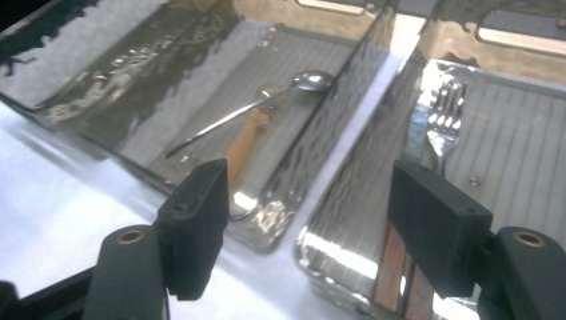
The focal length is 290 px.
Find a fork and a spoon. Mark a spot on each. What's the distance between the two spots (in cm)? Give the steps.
Fork: at (445, 118), depth ≈ 25.5 cm
Spoon: at (313, 80), depth ≈ 28.4 cm
Difference across the image ≈ 12.1 cm
Depth difference = 28.4 − 25.5 = 2.9 cm
Distance = √(difference across the image² + depth difference²) = √(12.1² + 2.9²) = 12.4 cm
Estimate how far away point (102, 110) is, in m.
0.218
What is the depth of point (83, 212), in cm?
25.8
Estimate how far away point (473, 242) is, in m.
0.068
